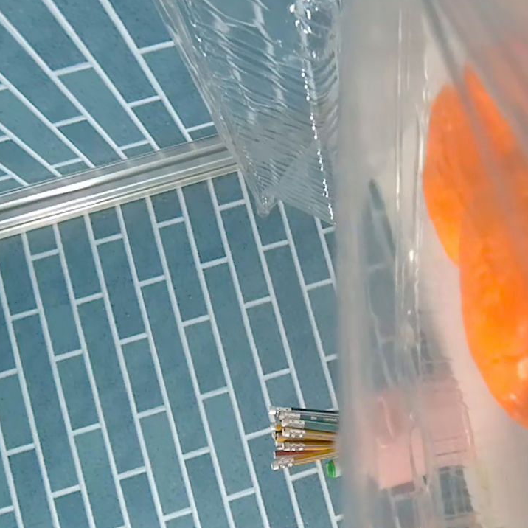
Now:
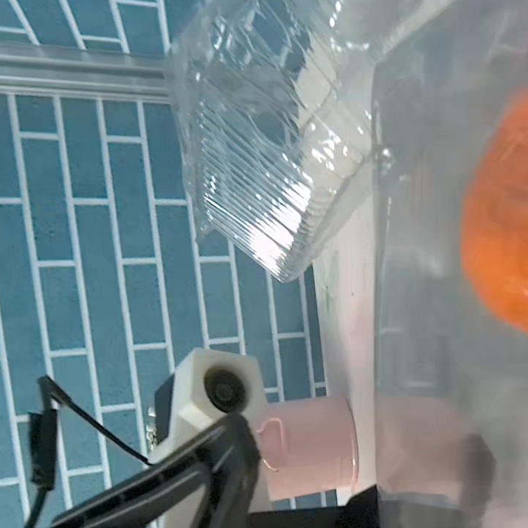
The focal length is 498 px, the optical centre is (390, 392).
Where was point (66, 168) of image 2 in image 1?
[192, 241]
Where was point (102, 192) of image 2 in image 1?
[221, 253]
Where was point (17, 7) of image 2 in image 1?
[137, 121]
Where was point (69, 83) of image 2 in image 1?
[185, 172]
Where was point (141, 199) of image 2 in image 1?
[253, 252]
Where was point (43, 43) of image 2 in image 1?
[162, 147]
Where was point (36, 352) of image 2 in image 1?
[190, 398]
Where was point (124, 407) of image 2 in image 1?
[264, 433]
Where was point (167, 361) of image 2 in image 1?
[293, 385]
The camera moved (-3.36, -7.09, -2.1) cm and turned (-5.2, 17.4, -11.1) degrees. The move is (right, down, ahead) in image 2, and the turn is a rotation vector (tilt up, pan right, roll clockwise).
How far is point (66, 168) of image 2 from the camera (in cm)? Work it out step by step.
Same point in image 1: (192, 241)
Lens distortion: small, but non-square pixels can throw off triangulation
Estimated depth: about 54.8 cm
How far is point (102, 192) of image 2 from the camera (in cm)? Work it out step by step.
Same point in image 1: (221, 253)
Lens distortion: small, but non-square pixels can throw off triangulation
Estimated depth: about 56.0 cm
